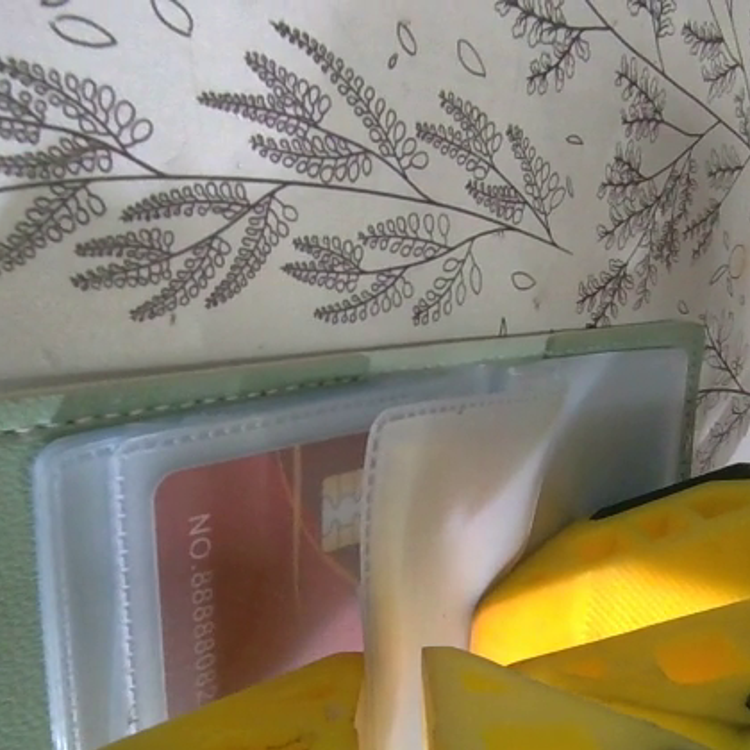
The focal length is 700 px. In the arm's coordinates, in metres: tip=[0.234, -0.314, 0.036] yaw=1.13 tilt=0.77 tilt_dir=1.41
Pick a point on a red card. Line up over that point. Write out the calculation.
Red card: at (254, 554)
Where the gripper would land: (322, 636)
Offset right in the image ~ -0.010 m
Offset up in the image ~ 0.017 m
Image right, in the arm's axes = (cos(yaw), sin(yaw)) = (cos(1.13), sin(1.13)) = (0.427, 0.904)
Image up, in the arm's axes = (-sin(yaw), cos(yaw)) = (-0.904, 0.427)
Move = offset right * image right + offset up * image up = -0.010 * (0.427, 0.904) + 0.017 * (-0.904, 0.427) = (-0.020, -0.002) m
New position = tip + move = (0.234, -0.314) + (-0.020, -0.002) = (0.214, -0.316) m
Distance to move = sqrt((-0.020)**2 + (-0.002)**2) = 0.02010 m
Lined up to begin with (within 0.02 m)? 0.02010 >= 0.02, so no
